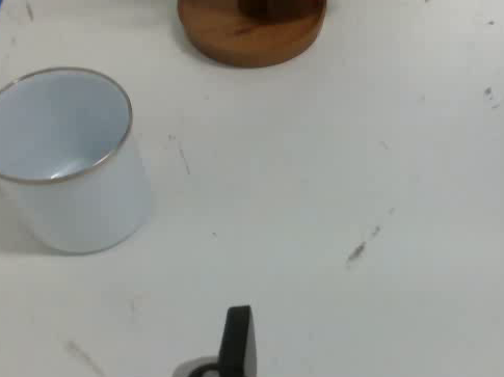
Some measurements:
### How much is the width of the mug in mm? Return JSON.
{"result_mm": 101}

